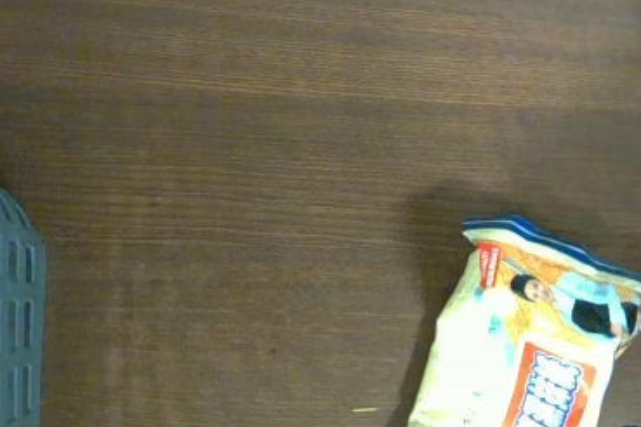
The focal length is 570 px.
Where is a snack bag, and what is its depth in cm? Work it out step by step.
Position in the image: (548, 313)
Opposite edges: (424, 375), (594, 424)
Apparent span = sqrt((594 - 424)**2 + (424 - 375)**2) = 177 px
True span ~ 10.8 cm
Distance from the camera = focal length * true span / apparent span = 570 * 10.8 / 177 = 34.8 cm
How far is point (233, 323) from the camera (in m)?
0.38
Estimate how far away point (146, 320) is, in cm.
37.2
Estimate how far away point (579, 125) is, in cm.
40.2
